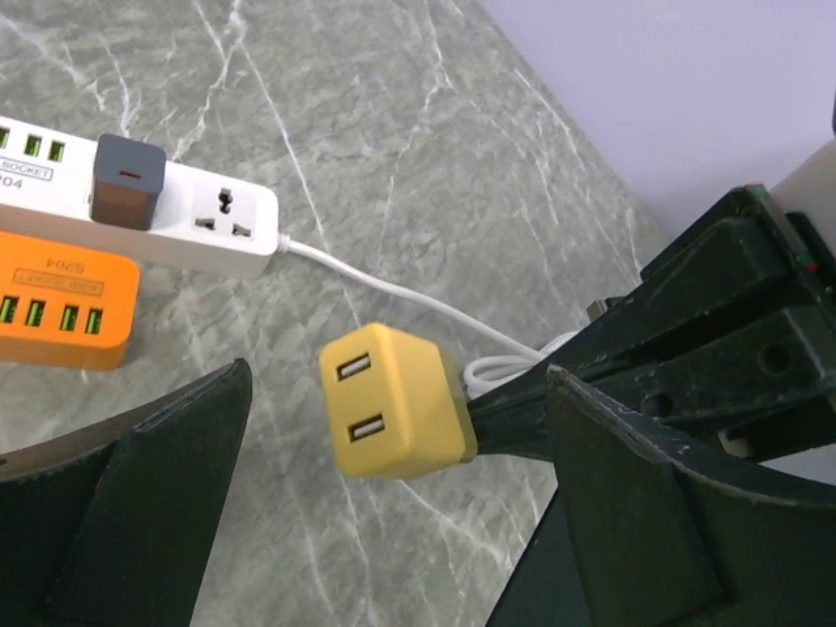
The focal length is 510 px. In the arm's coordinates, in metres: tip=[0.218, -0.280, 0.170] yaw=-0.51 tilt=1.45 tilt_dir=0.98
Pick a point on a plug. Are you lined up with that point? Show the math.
Plug: at (392, 399)
Where the gripper would land if lowered vertically: (396, 377)
Error right in the image ≈ -0.006 m
Error up in the image ≈ -0.010 m
Image right, in the arm's axes = (cos(yaw), sin(yaw)) = (cos(-0.51), sin(-0.51)) = (0.873, -0.488)
Image up, in the arm's axes = (-sin(yaw), cos(yaw)) = (0.488, 0.873)
Move = error right × image right + error up × image up = -0.006 × (0.873, -0.488) + (-0.010) × (0.488, 0.873) = (-0.010, -0.006) m
New position = tip + move = (0.218, -0.280) + (-0.010, -0.006) = (0.208, -0.286) m
Distance to move = √((-0.010)² + (-0.006)²) = 0.012 m
Lined up (within 0.02 m)? 0.012 < 0.02, so yes
